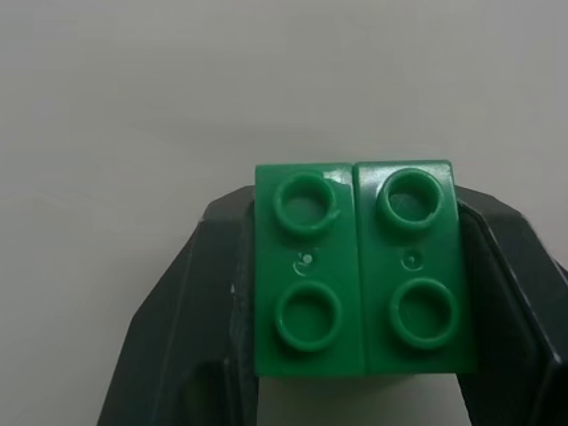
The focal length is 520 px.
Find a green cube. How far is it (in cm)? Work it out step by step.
Location: (309, 330)
Edges: (305, 166), (310, 376)
Apparent size = √((310 - 305)² + (376 - 166)²) = 210 px
Physical size ≈ 3.2 cm
Distance from the camera = focal length · physical size / apparent size = 520 · 3.2 / 210 = 7.9 cm
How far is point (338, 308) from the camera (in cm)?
7.6
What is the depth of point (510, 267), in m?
0.07
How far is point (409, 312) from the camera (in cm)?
7.7
